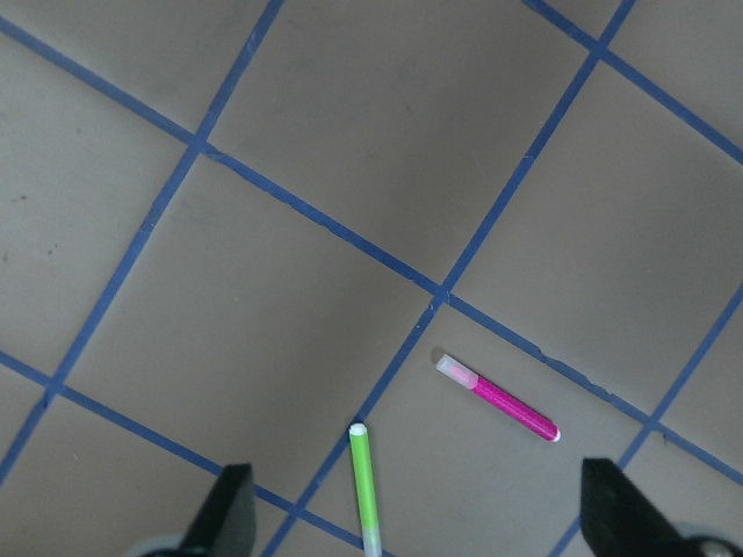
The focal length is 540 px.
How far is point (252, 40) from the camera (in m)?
0.42
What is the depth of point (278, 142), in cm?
43.8
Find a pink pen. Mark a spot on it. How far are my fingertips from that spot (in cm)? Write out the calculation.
Where the fingertips would meet: at (413, 472), depth ≈ 16.0 cm
Pink pen: at (476, 383), depth ≈ 47.5 cm
Forward = object depth − fingertip depth = 47.5 − 16.0 = 31.5 cm
Right of the fingertips ≈ 7.8 cm
Down from the fingertips ≈ 3.5 cm
Distance = √(forward² + right² + down²) = √(31.5² + 7.8² + 3.5²) = 32.6 cm
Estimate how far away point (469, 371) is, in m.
0.48
